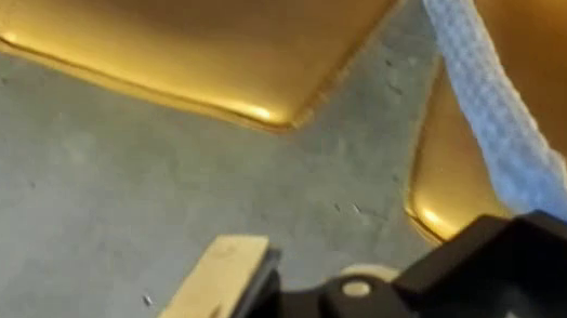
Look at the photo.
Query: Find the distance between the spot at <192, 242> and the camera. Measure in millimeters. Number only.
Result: 524
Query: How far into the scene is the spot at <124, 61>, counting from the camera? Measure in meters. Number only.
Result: 0.417
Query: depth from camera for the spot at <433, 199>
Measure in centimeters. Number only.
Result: 42.6
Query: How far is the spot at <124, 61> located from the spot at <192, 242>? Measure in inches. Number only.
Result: 5.9
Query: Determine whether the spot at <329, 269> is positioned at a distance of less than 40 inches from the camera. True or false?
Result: True
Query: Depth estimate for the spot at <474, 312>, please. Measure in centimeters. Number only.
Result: 13.5
